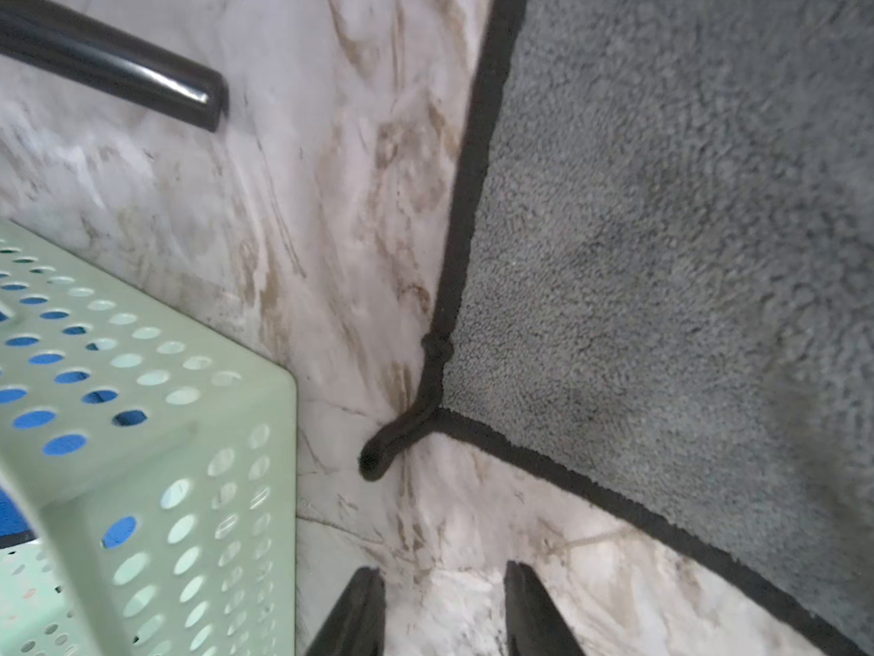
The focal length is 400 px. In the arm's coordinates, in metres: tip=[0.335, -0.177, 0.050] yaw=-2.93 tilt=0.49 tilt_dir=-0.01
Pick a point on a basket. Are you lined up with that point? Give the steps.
Basket: pixel (129, 423)
Where the gripper would land: (503, 484)
Offset right in the image: about -0.093 m
Offset up in the image: about 0.025 m
Image right, in the arm's axes = (cos(yaw), sin(yaw)) = (cos(-2.93), sin(-2.93)) = (-0.978, -0.210)
Image up, in the arm's axes = (-sin(yaw), cos(yaw)) = (0.210, -0.978)
Move = offset right * image right + offset up * image up = -0.093 * (-0.978, -0.210) + 0.025 * (0.210, -0.978) = (0.096, -0.005) m
Goal = tip + move = (0.335, -0.177) + (0.096, -0.005) = (0.431, -0.182) m
Length of the move = sqrt(0.096^2 + (-0.005)^2) = 0.096 m
Lined up (within 0.02 m)? 0.096 >= 0.02, so no
